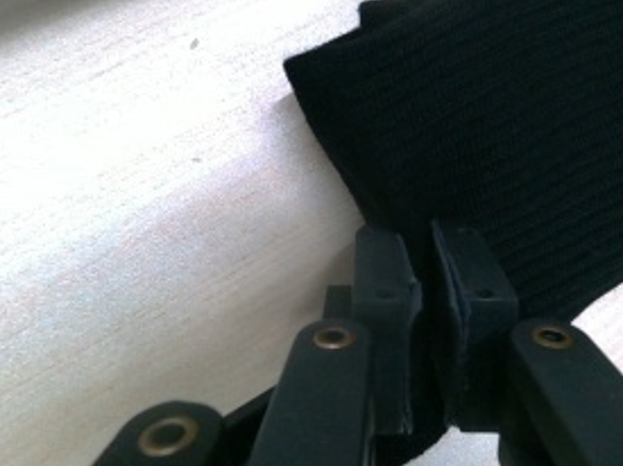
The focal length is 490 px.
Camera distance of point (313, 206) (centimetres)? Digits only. 11.2
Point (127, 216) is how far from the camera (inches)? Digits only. 4.2
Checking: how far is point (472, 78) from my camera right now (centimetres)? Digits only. 10.3
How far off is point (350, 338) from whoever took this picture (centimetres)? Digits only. 7.1
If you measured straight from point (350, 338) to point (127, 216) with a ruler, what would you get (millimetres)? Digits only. 59
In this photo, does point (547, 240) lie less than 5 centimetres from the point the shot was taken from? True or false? false
